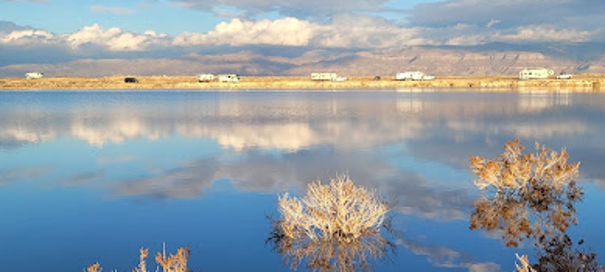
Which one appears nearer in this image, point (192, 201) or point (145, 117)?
point (192, 201)

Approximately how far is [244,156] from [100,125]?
20.0 metres

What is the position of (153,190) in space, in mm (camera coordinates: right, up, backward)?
(-4798, -1766, -18502)

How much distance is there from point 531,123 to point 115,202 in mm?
30656

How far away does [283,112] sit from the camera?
175 feet

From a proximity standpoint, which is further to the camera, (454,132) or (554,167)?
(454,132)

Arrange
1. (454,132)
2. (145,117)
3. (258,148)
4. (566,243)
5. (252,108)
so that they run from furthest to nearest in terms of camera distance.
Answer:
(252,108) > (145,117) > (454,132) > (258,148) > (566,243)

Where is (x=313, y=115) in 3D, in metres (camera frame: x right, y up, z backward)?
(0.97, 1.71, -48.75)

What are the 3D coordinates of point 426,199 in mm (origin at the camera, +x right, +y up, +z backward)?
(3697, -1894, -16644)

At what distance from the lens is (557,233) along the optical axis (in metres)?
12.7

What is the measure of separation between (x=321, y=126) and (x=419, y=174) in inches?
739

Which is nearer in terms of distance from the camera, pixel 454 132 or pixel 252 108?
pixel 454 132

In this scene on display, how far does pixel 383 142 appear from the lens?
99.8 ft

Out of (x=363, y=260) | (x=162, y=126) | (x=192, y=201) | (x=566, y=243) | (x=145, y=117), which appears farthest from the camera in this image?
(x=145, y=117)

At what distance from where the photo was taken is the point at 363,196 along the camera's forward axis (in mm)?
13377

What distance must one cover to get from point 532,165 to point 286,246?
8953 millimetres

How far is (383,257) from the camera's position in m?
11.5

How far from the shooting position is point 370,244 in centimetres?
1236

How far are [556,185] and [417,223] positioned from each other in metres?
5.58

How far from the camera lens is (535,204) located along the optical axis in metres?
15.9

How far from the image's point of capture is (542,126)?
3650 centimetres

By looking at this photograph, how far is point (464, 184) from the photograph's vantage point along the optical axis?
18847mm

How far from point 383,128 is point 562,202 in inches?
879
